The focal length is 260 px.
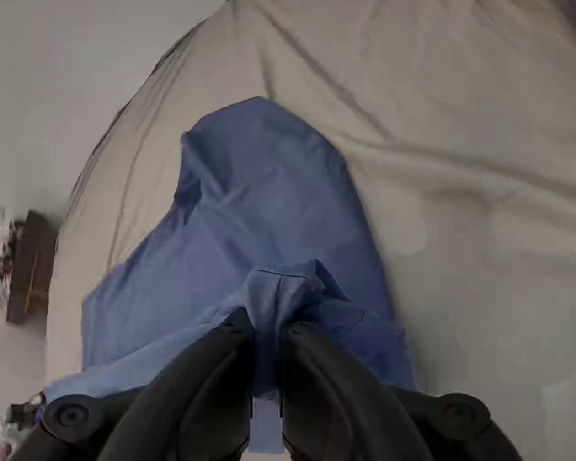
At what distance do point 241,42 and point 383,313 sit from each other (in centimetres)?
58.2

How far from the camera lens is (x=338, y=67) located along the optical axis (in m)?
0.28

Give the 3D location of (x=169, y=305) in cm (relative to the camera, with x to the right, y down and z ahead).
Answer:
(-15.3, 10.2, 31.1)

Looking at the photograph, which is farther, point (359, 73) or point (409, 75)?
point (359, 73)

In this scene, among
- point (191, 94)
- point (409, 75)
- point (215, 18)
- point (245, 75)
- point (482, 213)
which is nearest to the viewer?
point (482, 213)

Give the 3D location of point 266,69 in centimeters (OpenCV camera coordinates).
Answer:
(-3.1, -26.1, 36.8)

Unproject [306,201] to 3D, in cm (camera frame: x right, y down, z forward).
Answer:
(1.8, -2.7, 24.2)

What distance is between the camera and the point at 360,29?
10.94 inches

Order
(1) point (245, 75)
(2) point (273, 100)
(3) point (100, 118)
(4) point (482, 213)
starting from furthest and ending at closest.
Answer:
1. (3) point (100, 118)
2. (1) point (245, 75)
3. (2) point (273, 100)
4. (4) point (482, 213)

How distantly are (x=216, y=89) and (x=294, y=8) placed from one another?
24.0 cm

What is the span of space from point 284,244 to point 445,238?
0.451 ft

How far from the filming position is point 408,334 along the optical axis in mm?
163

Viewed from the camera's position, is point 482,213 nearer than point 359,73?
Yes

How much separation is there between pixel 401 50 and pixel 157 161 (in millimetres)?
487

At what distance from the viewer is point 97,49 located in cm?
71.7

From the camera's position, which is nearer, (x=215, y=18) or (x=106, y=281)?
(x=106, y=281)

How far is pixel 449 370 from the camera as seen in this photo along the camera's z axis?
139mm

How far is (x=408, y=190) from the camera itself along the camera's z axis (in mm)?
194

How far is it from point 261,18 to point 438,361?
0.67m

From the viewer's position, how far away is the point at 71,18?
54.6cm

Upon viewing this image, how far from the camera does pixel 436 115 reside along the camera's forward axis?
0.639 feet

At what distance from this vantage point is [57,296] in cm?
77.6

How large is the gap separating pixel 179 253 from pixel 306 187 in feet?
0.66
